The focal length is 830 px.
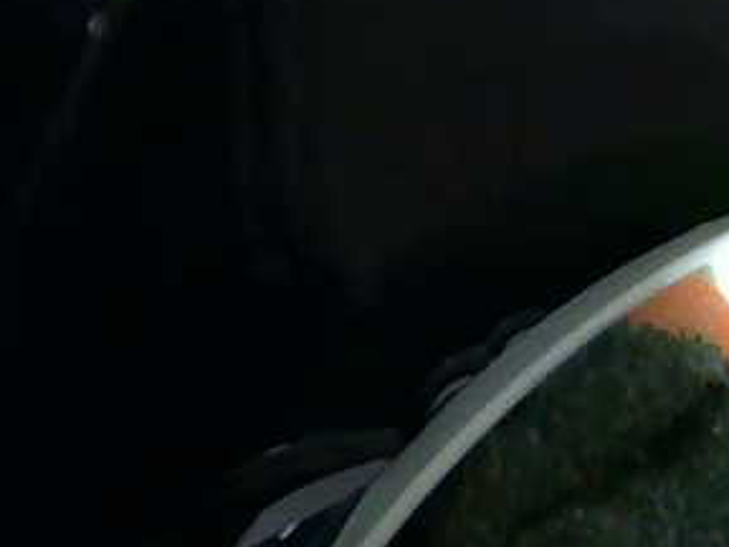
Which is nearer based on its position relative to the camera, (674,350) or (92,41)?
(92,41)

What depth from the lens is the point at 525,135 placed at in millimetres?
91

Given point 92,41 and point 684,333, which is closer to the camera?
point 92,41

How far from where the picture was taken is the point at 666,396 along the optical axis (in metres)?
0.10

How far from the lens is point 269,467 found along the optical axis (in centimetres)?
9.3

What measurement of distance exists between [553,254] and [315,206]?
0.03 metres

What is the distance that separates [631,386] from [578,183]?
0.03 metres

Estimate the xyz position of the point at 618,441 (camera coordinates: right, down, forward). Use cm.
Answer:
(3.2, 2.1, 10.1)

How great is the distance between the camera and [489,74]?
8.7 cm

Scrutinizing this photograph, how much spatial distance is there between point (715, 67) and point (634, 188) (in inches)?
0.70

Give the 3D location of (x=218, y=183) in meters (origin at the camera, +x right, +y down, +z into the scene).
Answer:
(-0.014, -0.009, 0.083)

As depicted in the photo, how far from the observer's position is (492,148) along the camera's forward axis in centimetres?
9.0

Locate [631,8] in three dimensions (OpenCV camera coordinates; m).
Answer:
(0.031, -0.030, 0.090)

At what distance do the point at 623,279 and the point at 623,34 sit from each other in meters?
0.03

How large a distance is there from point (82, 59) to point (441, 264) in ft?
0.14

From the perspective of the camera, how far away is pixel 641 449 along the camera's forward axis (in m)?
0.10

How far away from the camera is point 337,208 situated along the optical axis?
8.7 centimetres

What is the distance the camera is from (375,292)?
3.57 inches

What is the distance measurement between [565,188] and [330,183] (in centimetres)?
2.8

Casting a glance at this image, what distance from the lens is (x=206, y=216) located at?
0.273ft
